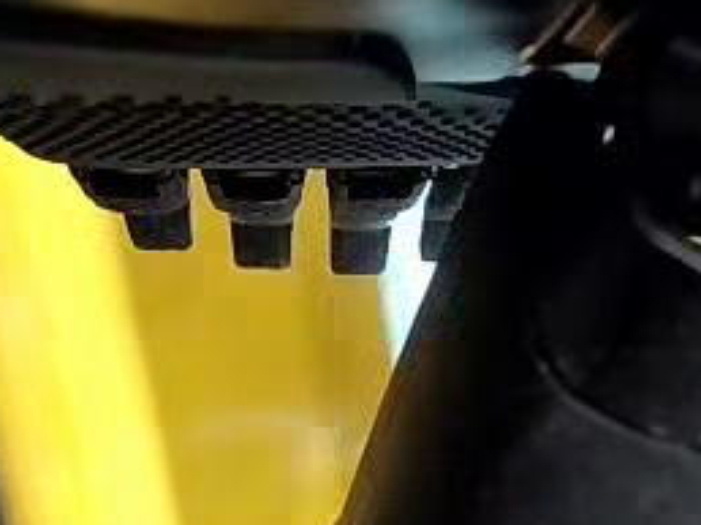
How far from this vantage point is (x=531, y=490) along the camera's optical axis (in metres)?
0.063

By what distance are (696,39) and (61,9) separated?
1.77 inches

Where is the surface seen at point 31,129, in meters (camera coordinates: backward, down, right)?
(-0.085, -0.013, -0.033)

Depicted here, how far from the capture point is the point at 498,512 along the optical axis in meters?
0.064

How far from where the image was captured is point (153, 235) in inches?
6.76

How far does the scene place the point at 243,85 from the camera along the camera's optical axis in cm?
7.0

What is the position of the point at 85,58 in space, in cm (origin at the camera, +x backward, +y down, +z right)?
(-6.5, -1.6, -2.1)

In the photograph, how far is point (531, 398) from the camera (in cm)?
6.1

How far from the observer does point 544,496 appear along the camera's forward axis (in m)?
0.062

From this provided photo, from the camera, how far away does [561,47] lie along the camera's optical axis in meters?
0.063

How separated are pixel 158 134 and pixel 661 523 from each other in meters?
0.063

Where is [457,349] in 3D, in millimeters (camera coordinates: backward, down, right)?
(-66, 7, 9)

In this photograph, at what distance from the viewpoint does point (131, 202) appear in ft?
0.458

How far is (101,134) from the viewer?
0.089 m
